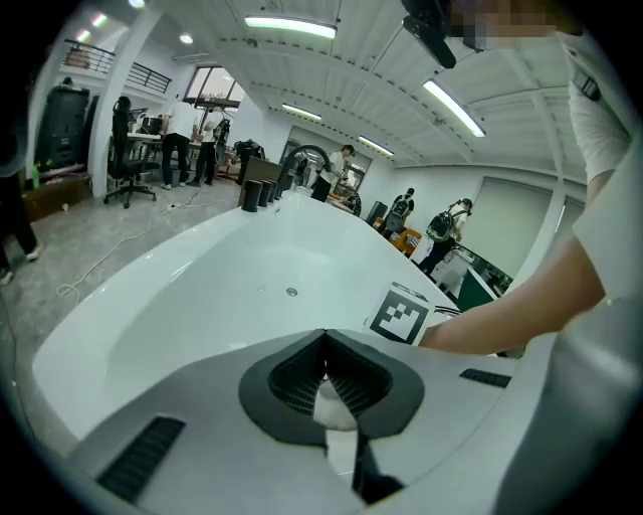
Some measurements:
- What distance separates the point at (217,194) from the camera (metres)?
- 2.2m
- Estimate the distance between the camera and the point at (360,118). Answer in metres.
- 3.1m
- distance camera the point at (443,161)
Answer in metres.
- 3.0m
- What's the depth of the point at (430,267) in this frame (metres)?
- 2.1m
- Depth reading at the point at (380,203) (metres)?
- 5.2m
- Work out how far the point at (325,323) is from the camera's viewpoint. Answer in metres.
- 0.7m
